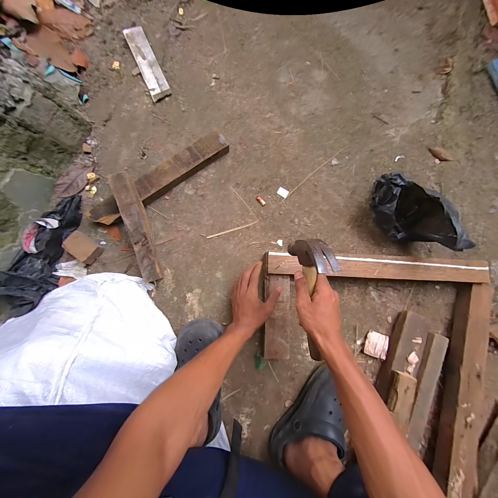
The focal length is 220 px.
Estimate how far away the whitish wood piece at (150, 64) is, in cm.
61.4
